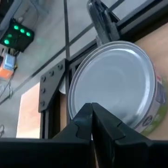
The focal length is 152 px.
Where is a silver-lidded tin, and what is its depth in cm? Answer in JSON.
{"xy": [121, 84], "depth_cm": 10.8}
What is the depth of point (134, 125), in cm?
9.5
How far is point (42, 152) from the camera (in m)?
0.035
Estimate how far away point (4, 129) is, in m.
2.409
